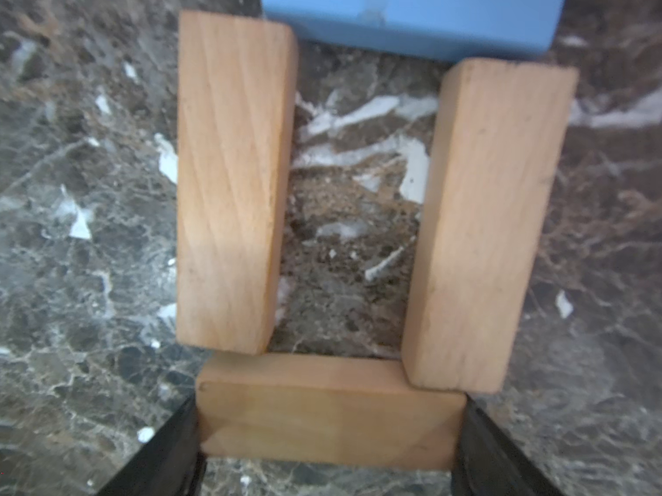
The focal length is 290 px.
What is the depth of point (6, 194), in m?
0.088
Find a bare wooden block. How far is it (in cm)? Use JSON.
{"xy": [313, 408], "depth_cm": 8.1}
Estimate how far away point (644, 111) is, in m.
0.075
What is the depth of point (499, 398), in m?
0.096
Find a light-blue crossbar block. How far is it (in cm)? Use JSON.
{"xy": [447, 19], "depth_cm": 6.1}
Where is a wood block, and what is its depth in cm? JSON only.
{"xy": [505, 103], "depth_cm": 6.3}
